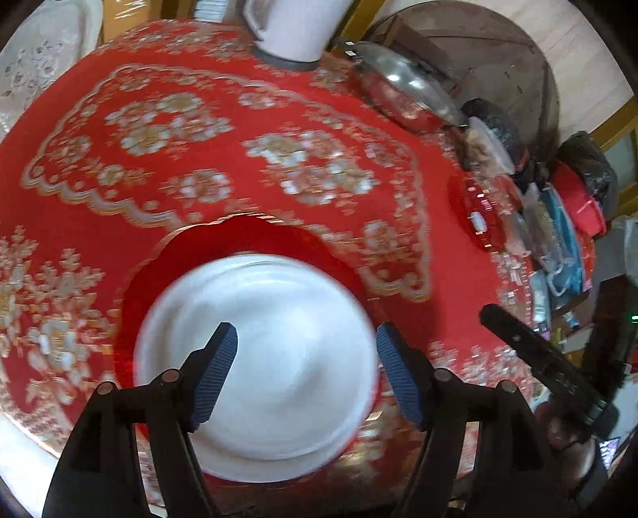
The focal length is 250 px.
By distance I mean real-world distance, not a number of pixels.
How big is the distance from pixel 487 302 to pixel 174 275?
1.460ft

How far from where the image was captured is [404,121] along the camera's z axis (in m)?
0.392

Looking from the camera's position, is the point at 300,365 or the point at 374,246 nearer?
the point at 300,365

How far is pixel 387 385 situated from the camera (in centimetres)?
22.9

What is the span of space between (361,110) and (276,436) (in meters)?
0.470

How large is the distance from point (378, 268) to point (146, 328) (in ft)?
0.762

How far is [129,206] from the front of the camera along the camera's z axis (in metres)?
0.182

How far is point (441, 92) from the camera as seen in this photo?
436 millimetres

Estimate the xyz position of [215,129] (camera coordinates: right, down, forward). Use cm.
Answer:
(-12.2, -15.5, 24.8)

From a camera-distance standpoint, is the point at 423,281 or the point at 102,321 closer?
the point at 102,321

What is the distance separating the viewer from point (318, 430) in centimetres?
13.8

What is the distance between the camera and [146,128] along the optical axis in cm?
21.1

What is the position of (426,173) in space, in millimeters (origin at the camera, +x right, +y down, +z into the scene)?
(192, -152, 391)

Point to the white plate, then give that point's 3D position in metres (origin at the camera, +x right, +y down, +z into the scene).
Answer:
(258, 366), at (-0.042, 0.076, 0.159)

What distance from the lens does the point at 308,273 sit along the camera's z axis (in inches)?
6.21

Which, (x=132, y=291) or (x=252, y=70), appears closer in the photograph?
(x=132, y=291)

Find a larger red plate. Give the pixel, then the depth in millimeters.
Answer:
[254,238], 174 millimeters

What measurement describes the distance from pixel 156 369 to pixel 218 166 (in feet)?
0.674

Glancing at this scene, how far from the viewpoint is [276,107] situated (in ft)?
0.987
